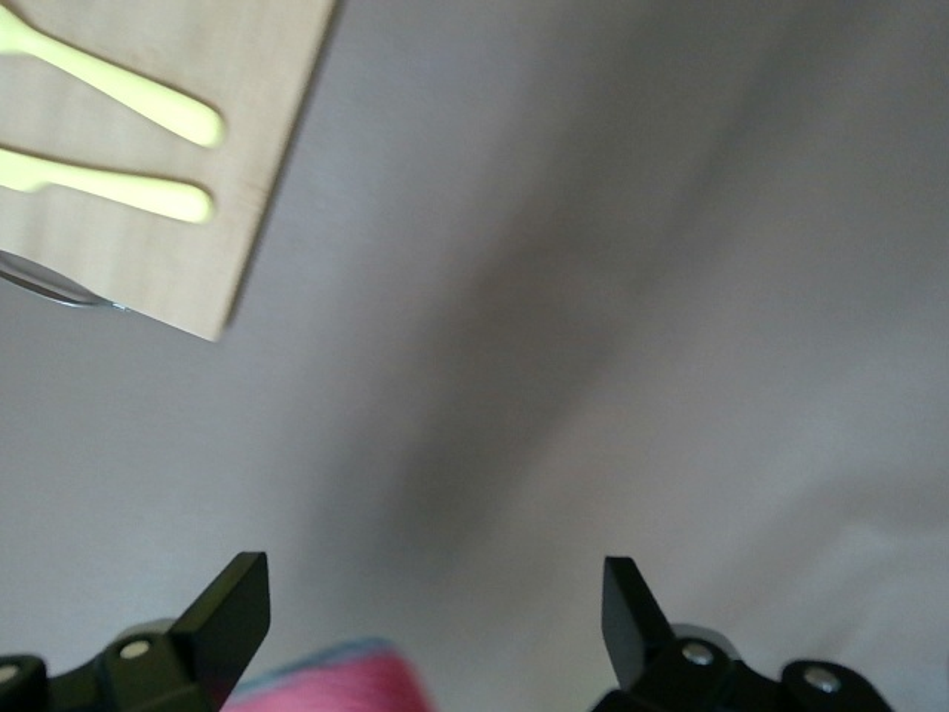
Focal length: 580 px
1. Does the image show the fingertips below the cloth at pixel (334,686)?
No.
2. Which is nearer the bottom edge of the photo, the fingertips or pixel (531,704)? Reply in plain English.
Pixel (531,704) is nearer the bottom of the photo than the fingertips.
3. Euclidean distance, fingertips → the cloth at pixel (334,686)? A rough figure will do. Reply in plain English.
The cloth at pixel (334,686) is 7 cm away.
